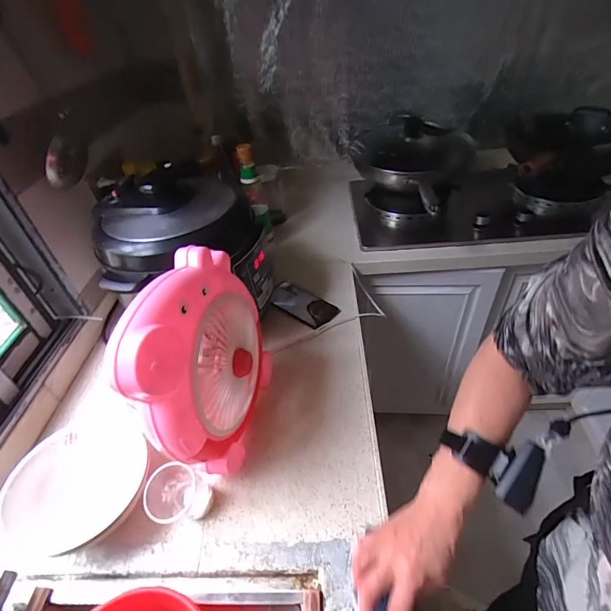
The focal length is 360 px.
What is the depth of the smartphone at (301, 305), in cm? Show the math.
Edge pixels: (273, 290), (331, 321)
True size parallel to the image plane ~ 14.5 cm
Apparent size = sqrt((331 - 273)**2 + (321 - 290)**2) = 66 px
Depth = focal length * true size / apparent size = 360 * 14.5 / 66 = 79.1 cm
